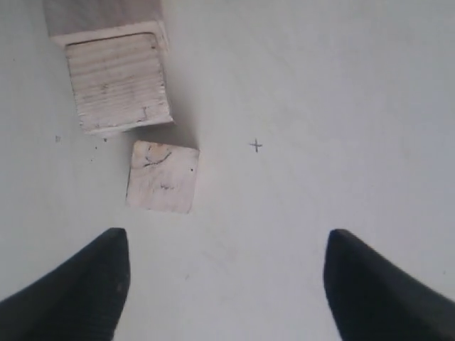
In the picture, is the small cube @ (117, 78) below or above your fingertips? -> above
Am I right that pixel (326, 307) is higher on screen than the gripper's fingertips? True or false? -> false
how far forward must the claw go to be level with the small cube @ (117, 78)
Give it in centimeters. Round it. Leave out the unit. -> 10
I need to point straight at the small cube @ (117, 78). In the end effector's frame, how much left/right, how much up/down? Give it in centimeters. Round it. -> 6 left, 4 up
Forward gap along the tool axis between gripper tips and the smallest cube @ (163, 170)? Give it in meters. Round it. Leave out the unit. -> 0.09
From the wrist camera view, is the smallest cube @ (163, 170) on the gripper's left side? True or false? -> true
